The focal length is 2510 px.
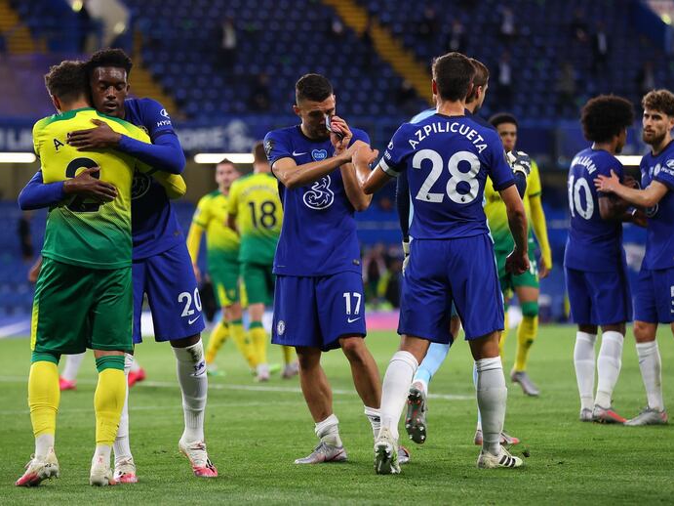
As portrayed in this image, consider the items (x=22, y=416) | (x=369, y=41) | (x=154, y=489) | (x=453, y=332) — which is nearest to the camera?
(x=154, y=489)

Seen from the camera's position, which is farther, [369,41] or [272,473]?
[369,41]

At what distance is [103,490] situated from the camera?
11869mm

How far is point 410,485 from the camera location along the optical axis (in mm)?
11857

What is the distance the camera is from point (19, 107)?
5587 cm

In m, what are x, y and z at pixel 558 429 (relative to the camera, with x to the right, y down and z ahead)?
(1.50, 1.19, 16.96)

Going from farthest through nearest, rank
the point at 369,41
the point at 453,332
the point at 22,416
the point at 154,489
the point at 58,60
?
the point at 369,41, the point at 58,60, the point at 22,416, the point at 453,332, the point at 154,489

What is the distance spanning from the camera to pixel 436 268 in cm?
1300

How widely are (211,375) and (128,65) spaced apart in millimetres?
16053

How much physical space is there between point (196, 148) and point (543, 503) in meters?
46.9

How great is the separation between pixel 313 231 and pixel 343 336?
25.1 inches

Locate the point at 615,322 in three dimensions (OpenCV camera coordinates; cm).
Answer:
(202, 50, 1812)

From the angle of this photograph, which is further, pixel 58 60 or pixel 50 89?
pixel 58 60

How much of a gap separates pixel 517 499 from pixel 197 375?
117 inches

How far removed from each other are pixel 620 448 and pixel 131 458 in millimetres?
3362

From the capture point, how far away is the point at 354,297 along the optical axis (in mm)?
13914

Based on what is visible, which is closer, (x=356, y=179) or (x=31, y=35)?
(x=356, y=179)

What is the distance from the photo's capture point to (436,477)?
12504 millimetres

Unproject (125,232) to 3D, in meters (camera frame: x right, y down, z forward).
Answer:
(-1.04, -0.10, 12.31)

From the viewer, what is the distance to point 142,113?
13.0m

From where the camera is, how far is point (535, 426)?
56.9 feet

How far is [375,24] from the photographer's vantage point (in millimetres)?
70806

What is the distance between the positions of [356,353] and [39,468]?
2.47 meters
